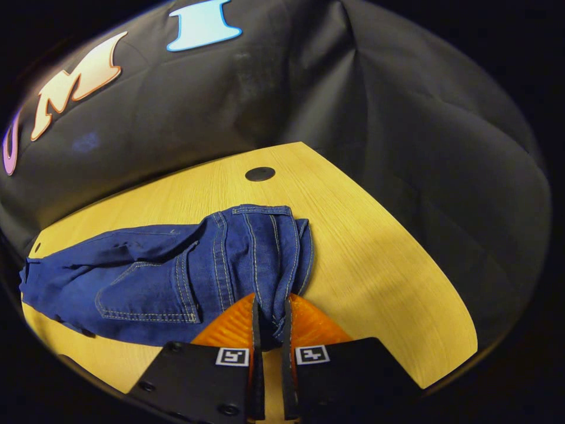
What's the depth of the surface at (111, 182) in this frame?
=> 349 mm
Range to the surface at (195, 219)?
=> 263 mm
how much deeper in the frame is the surface at (293, 83) than the surface at (325, 260)
=> 198 mm
Depth reading at the surface at (371, 238)?
=> 209 mm
What is the depth value of the surface at (223, 234)?
=> 180 mm
